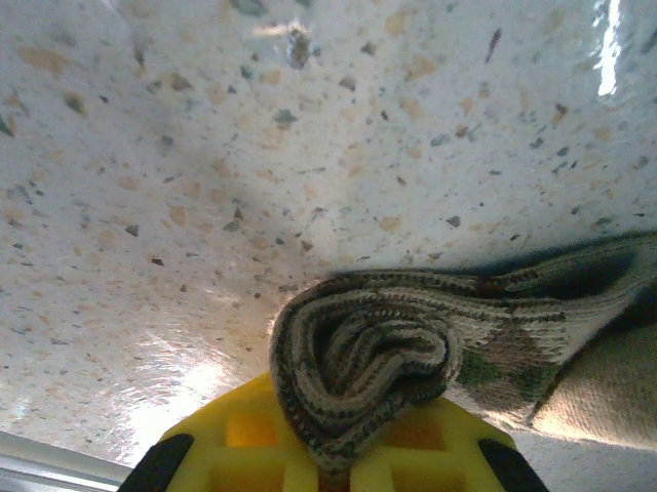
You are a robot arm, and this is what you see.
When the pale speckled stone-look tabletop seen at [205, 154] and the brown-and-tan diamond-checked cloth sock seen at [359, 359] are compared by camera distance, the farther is the brown-and-tan diamond-checked cloth sock.
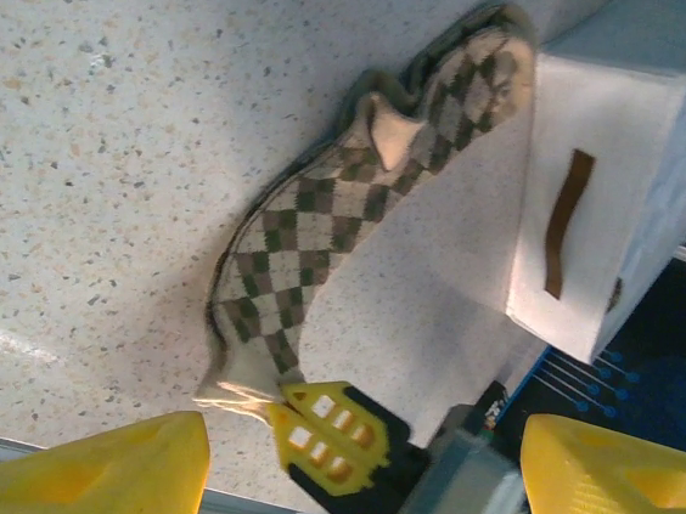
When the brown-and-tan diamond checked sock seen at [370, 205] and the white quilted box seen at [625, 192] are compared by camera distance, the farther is the white quilted box.
